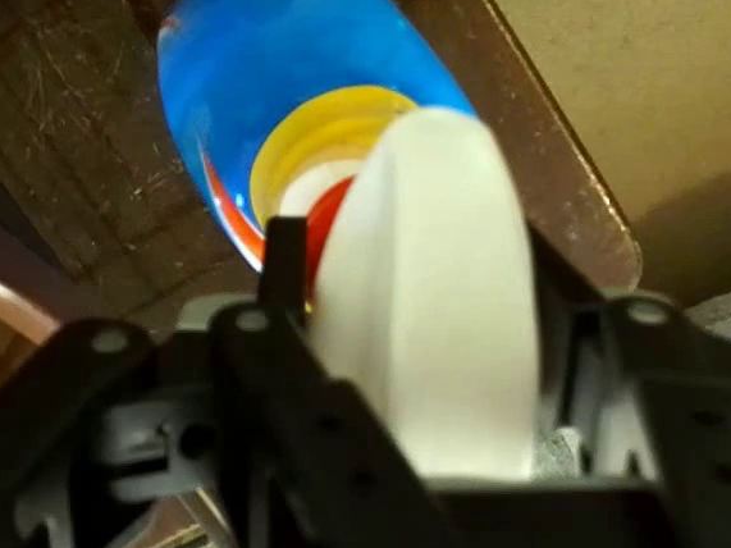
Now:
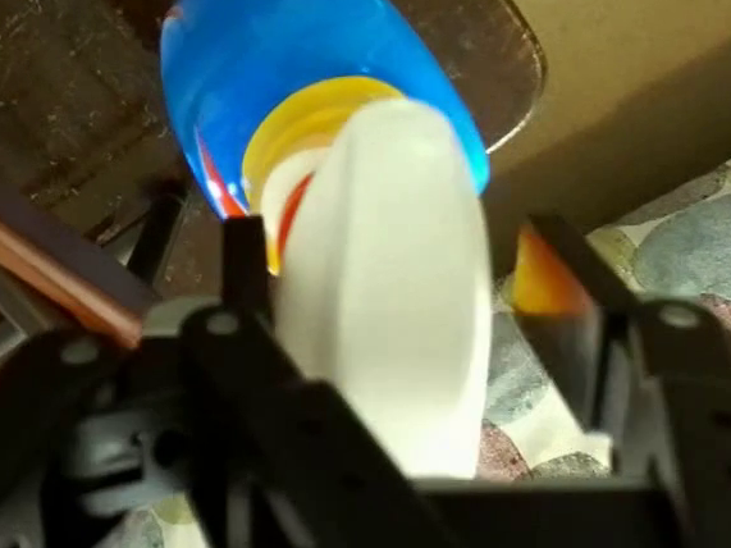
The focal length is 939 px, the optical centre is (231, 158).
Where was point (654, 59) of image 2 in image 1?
[688, 169]
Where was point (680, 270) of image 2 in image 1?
hidden
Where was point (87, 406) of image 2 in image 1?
on the gripper
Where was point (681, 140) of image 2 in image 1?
[708, 248]
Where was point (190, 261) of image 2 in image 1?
hidden
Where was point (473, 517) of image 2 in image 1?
on the gripper
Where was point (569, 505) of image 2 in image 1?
on the gripper
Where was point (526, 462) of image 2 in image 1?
out of view
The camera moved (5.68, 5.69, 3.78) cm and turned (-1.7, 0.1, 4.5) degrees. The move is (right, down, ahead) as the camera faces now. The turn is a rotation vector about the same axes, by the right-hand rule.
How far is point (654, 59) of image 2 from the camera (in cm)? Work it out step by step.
Match in image 1: (688, 169)
Lens distortion: small
Corrected for the turn = (688, 169) rotated by (1.7, -0.1, -4.5) degrees = (685, 105)
Shift in y = 105 - 59 = 46 px
Pixels from centre = 105 - 158 = -53 px
Depth = (focal length * move down - pixels from centre * move ahead) / shift = (939 * 5.69 - (-53) * 3.78) / 46 = (5342.91 - (-200.34)) / 46 = 5543.25 / 46 = 120.5 cm
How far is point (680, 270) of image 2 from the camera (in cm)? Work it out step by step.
Match in image 1: hidden, so can't triangulate
Depth by eye ~ 95.4 cm
